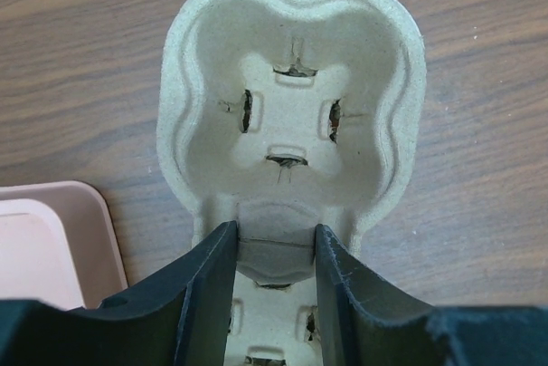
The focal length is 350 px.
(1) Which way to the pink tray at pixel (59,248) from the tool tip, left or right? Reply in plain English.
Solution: Relative to the end effector, the pink tray at pixel (59,248) falls on the left.
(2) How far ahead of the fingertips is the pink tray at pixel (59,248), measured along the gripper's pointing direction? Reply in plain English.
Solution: Along the gripper's pointing direction, the pink tray at pixel (59,248) lies ahead of the fingertips by 1 cm.
